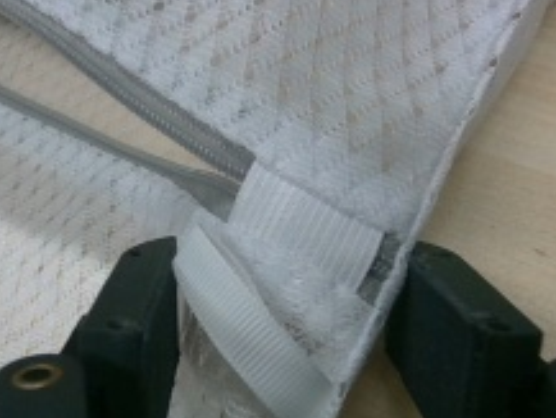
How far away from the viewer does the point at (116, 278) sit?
83 mm
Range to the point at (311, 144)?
112 mm
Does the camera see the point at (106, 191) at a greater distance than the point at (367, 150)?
yes
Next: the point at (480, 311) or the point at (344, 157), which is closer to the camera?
the point at (480, 311)
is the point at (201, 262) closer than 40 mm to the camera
no
